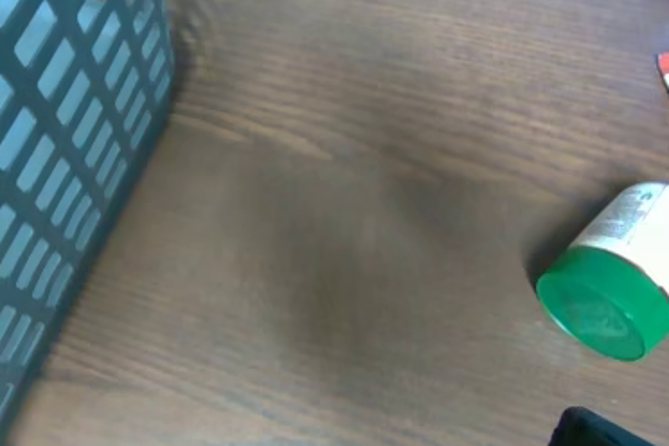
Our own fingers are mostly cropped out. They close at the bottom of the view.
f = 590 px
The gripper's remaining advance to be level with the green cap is 18.6 centimeters.
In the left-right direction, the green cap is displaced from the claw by 17.3 centimeters to the right.
